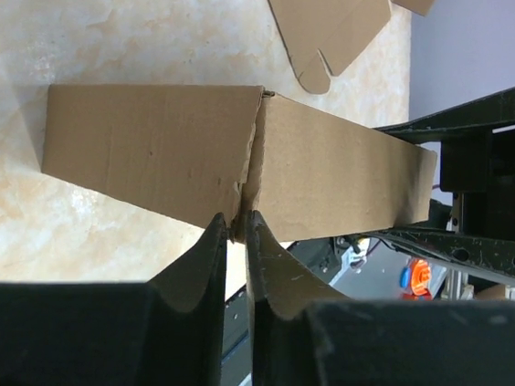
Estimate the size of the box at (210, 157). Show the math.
True span ≈ 29.7 cm
Opposite edges: (45, 143), (432, 178)
Span in pixels = √((432 - 45)² + (178 - 143)²) = 389 px
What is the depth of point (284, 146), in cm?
16.4
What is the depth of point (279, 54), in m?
0.450
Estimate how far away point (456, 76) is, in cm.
78.8
